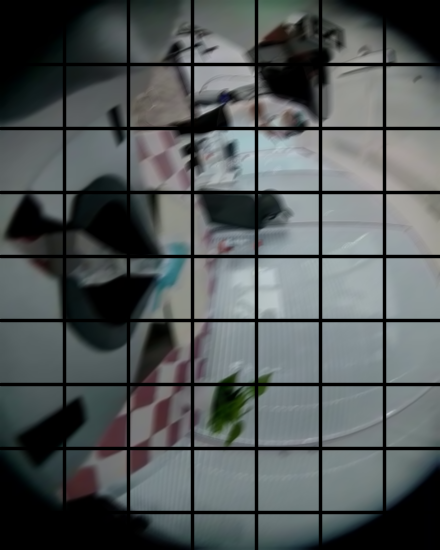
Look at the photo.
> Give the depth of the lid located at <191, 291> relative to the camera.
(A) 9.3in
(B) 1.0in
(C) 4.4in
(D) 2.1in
A
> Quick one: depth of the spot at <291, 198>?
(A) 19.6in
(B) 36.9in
B
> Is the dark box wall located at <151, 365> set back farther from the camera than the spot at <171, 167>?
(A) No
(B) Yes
A
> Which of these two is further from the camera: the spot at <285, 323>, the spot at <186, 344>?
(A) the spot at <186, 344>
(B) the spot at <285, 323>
B
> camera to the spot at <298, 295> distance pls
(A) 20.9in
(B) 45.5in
A
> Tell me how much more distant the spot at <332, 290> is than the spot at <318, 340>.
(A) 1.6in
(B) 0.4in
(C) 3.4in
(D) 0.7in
C
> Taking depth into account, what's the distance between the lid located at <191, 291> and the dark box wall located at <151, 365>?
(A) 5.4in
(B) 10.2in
A
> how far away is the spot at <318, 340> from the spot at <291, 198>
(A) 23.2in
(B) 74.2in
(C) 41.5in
C
